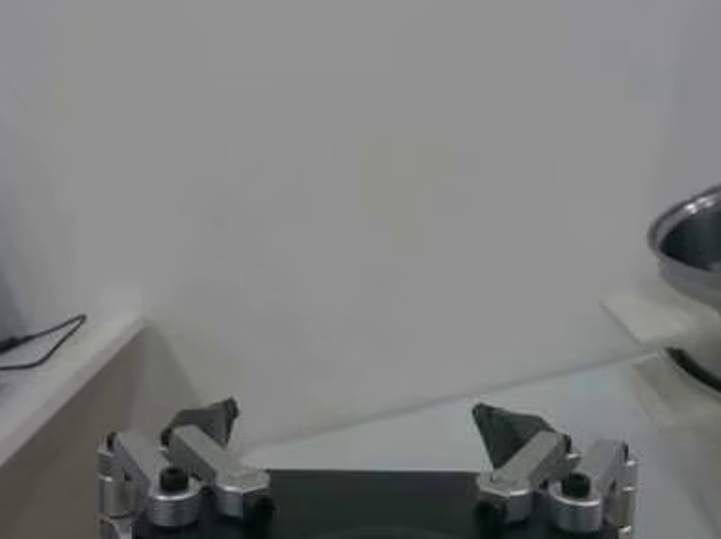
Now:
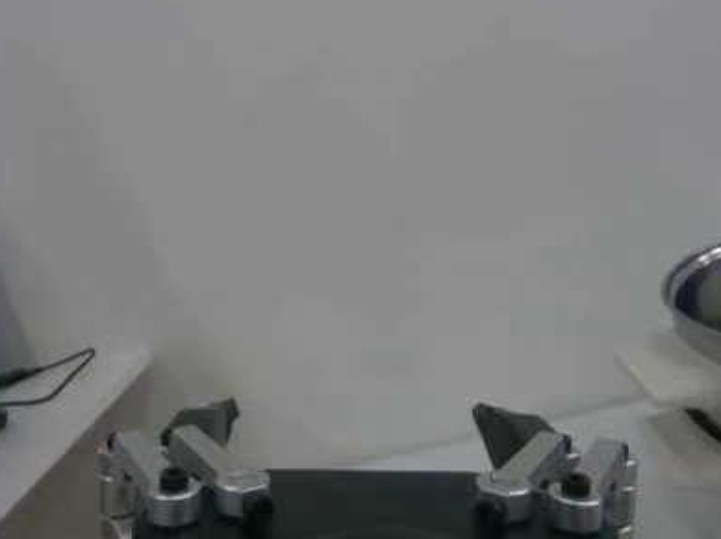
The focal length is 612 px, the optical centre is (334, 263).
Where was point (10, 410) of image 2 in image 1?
[1, 374]
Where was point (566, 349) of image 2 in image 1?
[555, 307]
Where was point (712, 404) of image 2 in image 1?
[695, 343]
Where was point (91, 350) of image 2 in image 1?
[82, 317]
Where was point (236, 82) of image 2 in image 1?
[221, 42]
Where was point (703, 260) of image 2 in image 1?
[690, 208]
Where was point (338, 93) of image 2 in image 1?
[324, 51]
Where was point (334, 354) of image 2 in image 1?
[325, 316]
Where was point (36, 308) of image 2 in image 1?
[25, 276]
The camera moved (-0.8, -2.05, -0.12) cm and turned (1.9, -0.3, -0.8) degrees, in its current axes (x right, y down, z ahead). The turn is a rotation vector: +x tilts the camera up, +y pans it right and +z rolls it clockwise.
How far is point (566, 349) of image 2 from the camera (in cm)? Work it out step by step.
Match in image 1: (555, 307)
Lens distortion: small
Corrected for the turn = (555, 307) rotated by (-1.9, 0.3, 0.8) degrees = (559, 331)
Shift in y = 331 - 349 = -18 px
Pixels from centre = 331 - 263 = 68 px
Depth = (focal length * move down - pixels from centre * move ahead) / shift = (612 * (-2.05) - 68 * (-0.12)) / (-18) = (-1254.6 - (-8.16)) / (-18) = -1246.44 / (-18) = 69.2 cm
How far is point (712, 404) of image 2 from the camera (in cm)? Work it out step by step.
Match in image 1: (695, 343)
Lens distortion: small
Corrected for the turn = (695, 343) rotated by (-1.9, 0.3, 0.8) degrees = (700, 369)
Shift in y = 369 - 404 = -35 px
Pixels from centre = 369 - 263 = 106 px
Depth = (focal length * move down - pixels from centre * move ahead) / shift = (612 * (-2.05) - 106 * (-0.12)) / (-35) = (-1254.6 - (-12.72)) / (-35) = -1241.88 / (-35) = 35.5 cm
